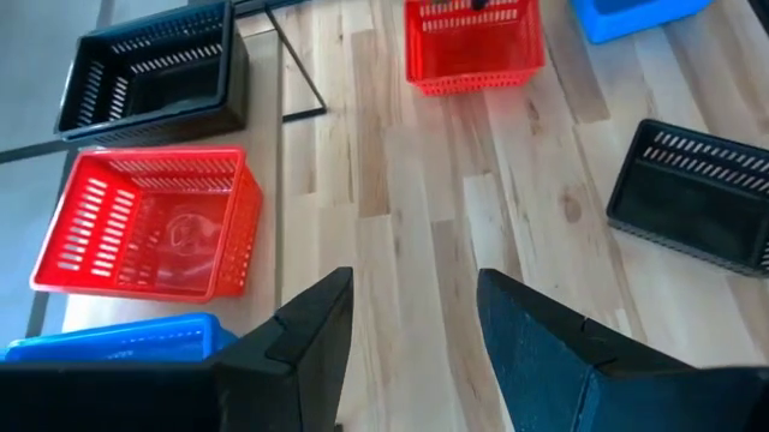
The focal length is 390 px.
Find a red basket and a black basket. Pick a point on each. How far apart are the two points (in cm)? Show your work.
Red basket: pixel (153, 228), depth ≈ 34.2 cm
Black basket: pixel (690, 203), depth ≈ 39.6 cm
Gap in the image plane ≈ 51.9 cm
Depth gap = 39.6 - 34.2 = 5.4 cm
Distance = √(gap in the image plane² + depth gap²) = √(51.9² + 5.4²) = 52.2 cm
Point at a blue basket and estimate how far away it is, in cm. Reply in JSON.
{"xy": [183, 337], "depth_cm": 26.8}
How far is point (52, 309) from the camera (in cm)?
156.1
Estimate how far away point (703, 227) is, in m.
0.39
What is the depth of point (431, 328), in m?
0.41
